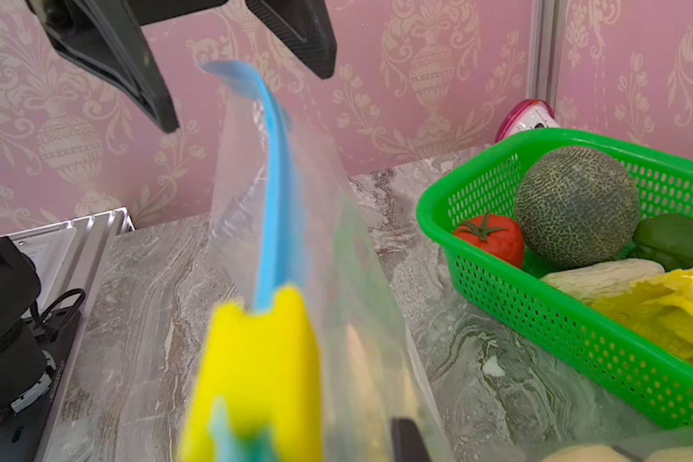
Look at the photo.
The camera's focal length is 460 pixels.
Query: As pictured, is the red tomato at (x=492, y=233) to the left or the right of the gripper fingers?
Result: right
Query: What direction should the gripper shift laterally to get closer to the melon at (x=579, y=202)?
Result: right
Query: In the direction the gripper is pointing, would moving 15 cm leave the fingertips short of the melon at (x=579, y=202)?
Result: yes
